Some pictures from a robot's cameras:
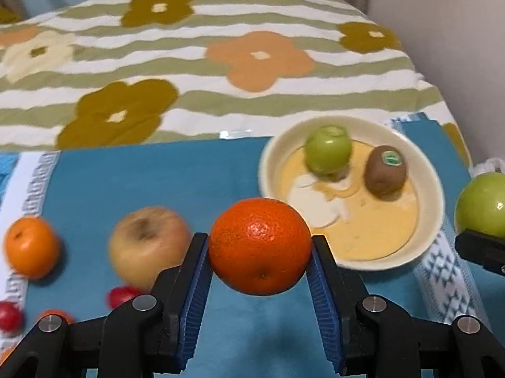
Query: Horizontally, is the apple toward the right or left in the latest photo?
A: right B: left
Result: B
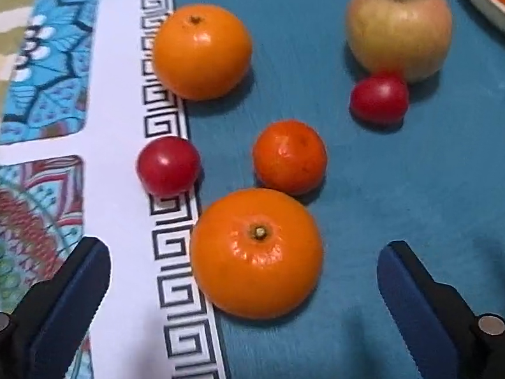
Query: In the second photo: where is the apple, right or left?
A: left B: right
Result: B
